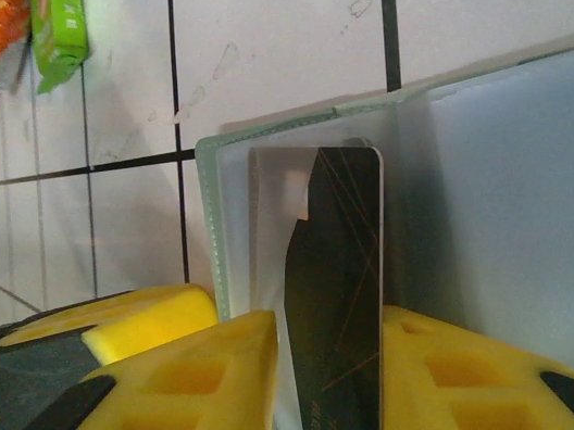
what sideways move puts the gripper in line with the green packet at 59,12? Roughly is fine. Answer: 5 in left
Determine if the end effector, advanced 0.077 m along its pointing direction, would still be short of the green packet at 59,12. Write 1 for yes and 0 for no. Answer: 1
